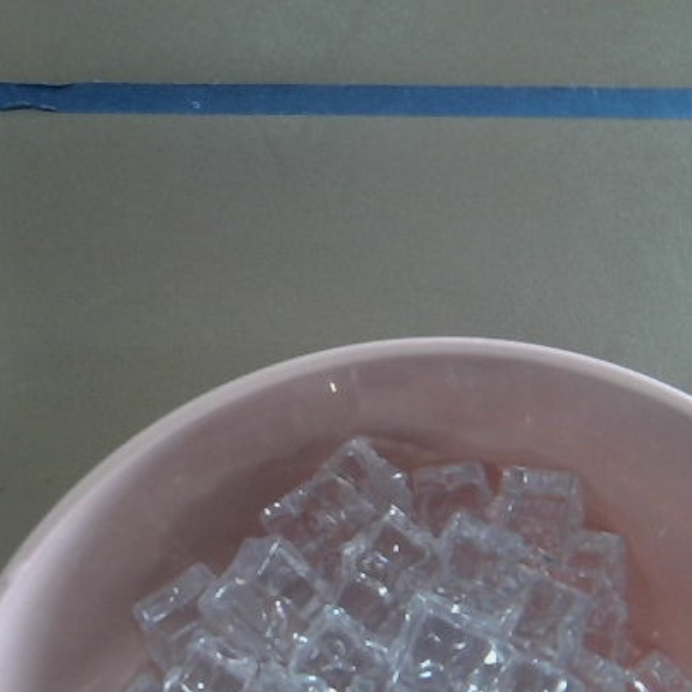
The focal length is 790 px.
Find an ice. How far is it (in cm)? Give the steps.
Pixel: (447, 488)
Edge pixels: (414, 503), (490, 488)
Size in pixels = √((490 - 414)² + (503 - 488)²) = 77 px
True size ≈ 2.0 cm
Depth = focal length · true size / size in pixels = 790 · 2.0 / 77 = 20.5 cm
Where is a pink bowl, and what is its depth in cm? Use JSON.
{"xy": [682, 481], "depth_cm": 17.2}
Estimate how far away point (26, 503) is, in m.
0.25
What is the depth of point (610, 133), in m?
0.26
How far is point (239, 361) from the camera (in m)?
0.26
